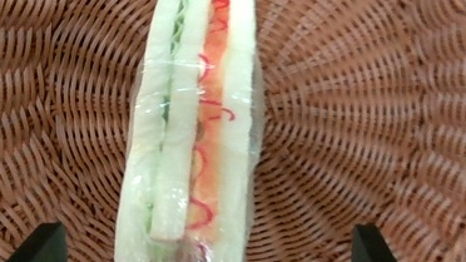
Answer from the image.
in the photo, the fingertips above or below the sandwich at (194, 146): Below.
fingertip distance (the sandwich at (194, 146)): 0.040 metres.
